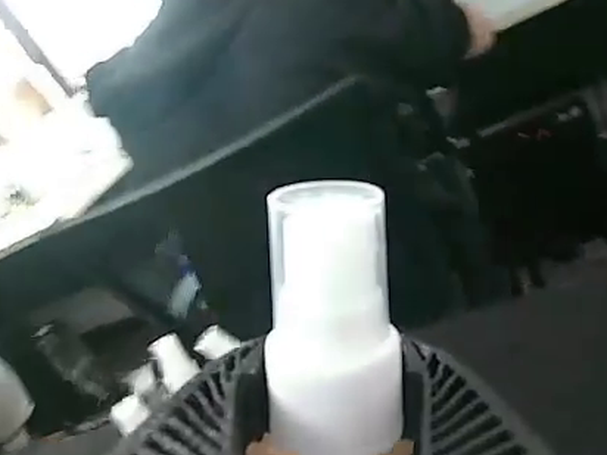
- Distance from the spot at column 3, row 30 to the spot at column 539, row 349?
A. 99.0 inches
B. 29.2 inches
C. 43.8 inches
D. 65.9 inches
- A. 99.0 inches
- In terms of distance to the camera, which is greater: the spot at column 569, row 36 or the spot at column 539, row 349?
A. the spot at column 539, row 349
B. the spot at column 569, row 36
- B. the spot at column 569, row 36
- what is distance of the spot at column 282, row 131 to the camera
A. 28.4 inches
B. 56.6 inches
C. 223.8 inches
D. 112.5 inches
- A. 28.4 inches
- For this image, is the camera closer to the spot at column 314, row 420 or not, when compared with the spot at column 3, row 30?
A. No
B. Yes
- B. Yes
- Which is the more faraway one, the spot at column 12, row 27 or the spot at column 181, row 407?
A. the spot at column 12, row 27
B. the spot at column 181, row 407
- A. the spot at column 12, row 27
